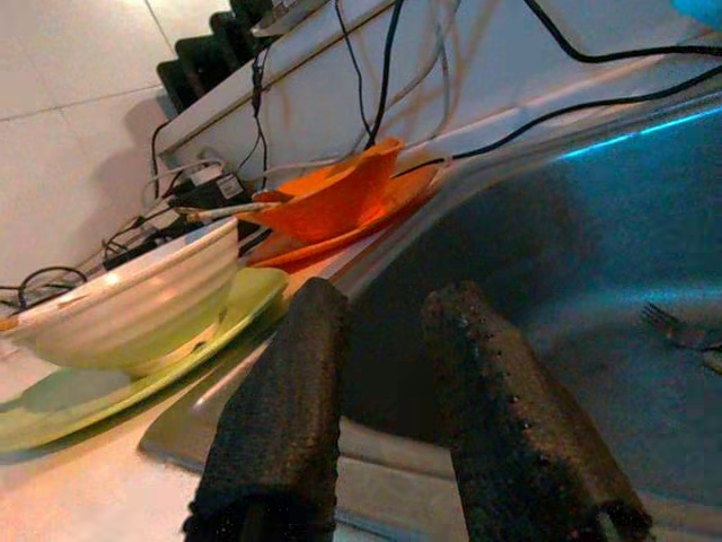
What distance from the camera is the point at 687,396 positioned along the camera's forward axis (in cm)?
31.6

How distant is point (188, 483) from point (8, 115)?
833 mm

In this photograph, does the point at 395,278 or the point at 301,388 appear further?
the point at 395,278

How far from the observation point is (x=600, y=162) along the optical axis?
1.219ft

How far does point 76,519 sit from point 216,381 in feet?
0.273

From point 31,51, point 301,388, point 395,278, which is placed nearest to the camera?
point 301,388

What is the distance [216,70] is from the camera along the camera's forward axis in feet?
2.628

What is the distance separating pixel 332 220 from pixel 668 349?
298 mm

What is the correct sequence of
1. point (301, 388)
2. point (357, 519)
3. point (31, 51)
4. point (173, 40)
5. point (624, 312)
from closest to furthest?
point (301, 388) → point (357, 519) → point (624, 312) → point (31, 51) → point (173, 40)

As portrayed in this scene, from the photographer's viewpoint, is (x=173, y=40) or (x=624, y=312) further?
(x=173, y=40)

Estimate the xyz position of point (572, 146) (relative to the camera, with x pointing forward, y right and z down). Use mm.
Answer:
(387, 182, -102)

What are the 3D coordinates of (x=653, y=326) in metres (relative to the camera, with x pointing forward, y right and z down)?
(0.379, 0.247, 0.052)

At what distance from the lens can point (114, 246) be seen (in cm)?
81.4

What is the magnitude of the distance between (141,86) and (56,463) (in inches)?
33.34

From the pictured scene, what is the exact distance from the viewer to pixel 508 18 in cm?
44.7

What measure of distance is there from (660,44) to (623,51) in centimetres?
2.8

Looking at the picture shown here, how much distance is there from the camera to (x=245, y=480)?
0.057m

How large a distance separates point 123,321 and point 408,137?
0.425 meters

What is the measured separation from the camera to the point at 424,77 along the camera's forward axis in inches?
20.64

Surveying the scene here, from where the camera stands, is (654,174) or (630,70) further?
(630,70)

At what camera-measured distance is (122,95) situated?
2.835ft

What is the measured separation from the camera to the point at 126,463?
20.4 centimetres

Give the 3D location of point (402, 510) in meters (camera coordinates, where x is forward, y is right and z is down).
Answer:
(0.112, 0.010, 0.062)
